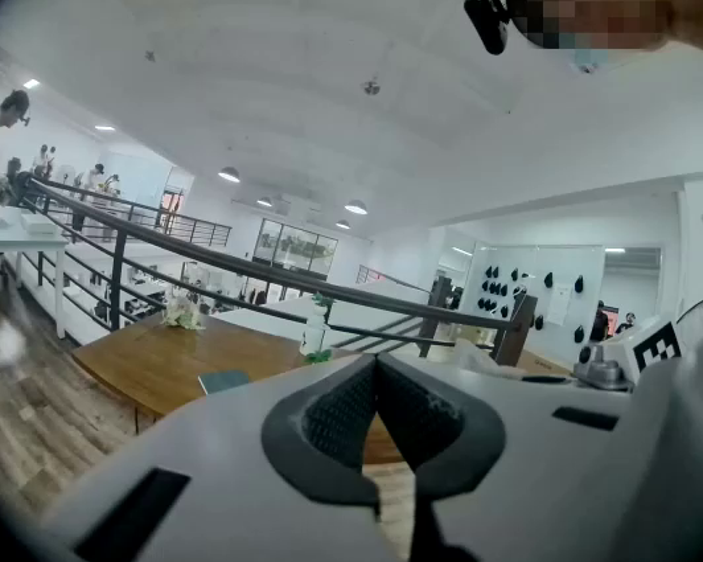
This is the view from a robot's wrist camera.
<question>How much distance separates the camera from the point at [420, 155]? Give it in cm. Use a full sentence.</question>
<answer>Along the camera's viewing axis, the point at [420, 155] is 319.1 centimetres out.</answer>
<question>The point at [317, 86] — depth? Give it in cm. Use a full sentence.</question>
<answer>In this image, the depth of the point at [317, 86] is roughly 220.1 centimetres.</answer>
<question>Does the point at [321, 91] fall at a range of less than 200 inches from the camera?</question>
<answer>yep</answer>
